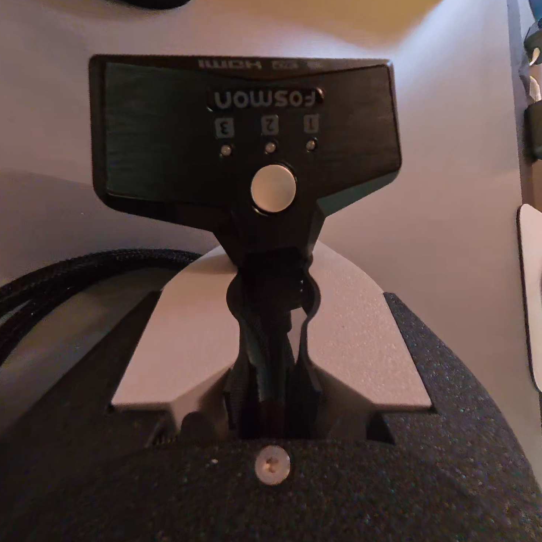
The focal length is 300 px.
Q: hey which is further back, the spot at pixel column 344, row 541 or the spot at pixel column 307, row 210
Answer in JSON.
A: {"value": "spot at pixel column 307, row 210"}
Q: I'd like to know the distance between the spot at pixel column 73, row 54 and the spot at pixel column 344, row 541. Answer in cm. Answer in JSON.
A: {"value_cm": 17.6}
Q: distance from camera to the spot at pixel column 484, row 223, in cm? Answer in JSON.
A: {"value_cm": 30.8}
